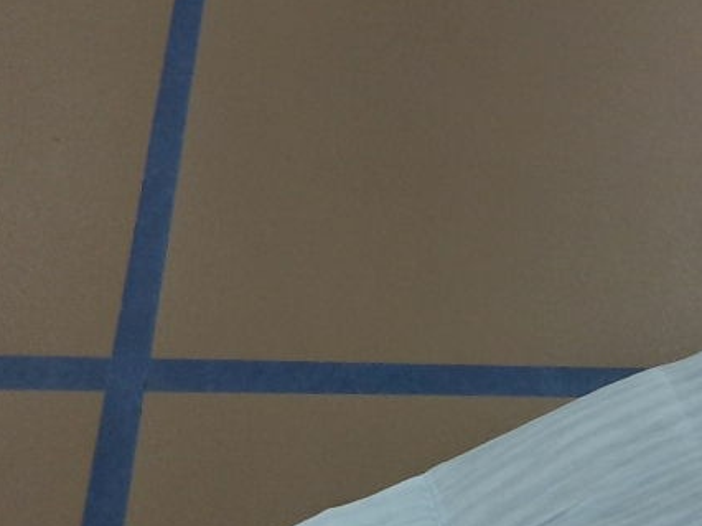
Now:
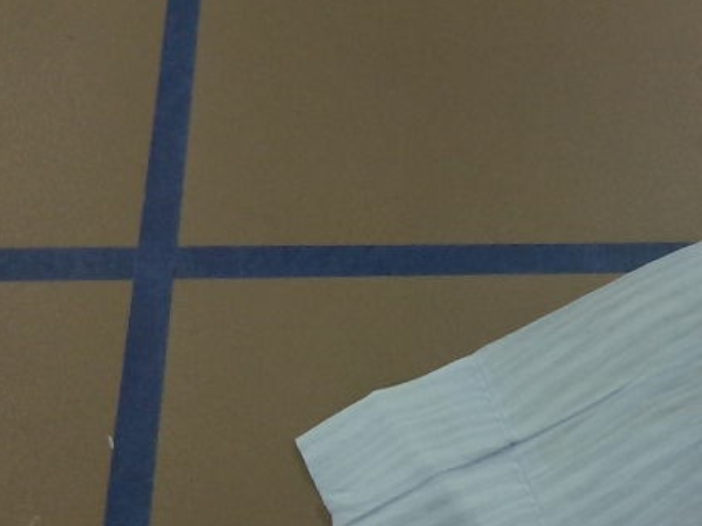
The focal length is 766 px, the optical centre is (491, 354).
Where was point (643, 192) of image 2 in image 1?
[597, 317]
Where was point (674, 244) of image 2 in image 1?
[627, 370]
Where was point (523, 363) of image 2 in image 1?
[471, 487]
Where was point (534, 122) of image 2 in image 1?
[499, 243]
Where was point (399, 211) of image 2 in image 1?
[364, 329]
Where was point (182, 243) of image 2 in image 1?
[155, 355]
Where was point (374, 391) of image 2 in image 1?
[327, 509]
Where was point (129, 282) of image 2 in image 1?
[100, 394]
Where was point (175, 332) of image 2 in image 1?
[142, 445]
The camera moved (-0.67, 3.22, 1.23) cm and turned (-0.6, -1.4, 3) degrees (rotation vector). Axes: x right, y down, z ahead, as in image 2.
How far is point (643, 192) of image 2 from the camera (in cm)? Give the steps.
Match in image 1: (597, 317)
Lens distortion: small
Corrected for the turn = (597, 317) rotated by (0.6, 1.4, -3) degrees = (614, 303)
Disparity in y = 303 − 192 = 111 px
Pixels from centre = 303 − 354 = -51 px
Depth = (focal length × move down − pixels from centre × move ahead) / disparity = (766 × 3.22 − (-51) × 1.23) / 111 = (2466.52 − (-62.73)) / 111 = 2529.25 / 111 = 22.8 cm
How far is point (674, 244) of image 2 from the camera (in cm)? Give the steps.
Match in image 1: (627, 370)
Lens distortion: small
Corrected for the turn = (627, 370) rotated by (0.6, 1.4, -3) degrees = (647, 354)
Disparity in y = 354 − 244 = 110 px
Pixels from centre = 354 − 354 = 0 px
Depth = (focal length × move down − pixels from centre × move ahead) / disparity = (766 × 3.22 − 0 × 1.23) / 110 = (2466.52 − 0) / 110 = 2466.52 / 110 = 22.4 cm
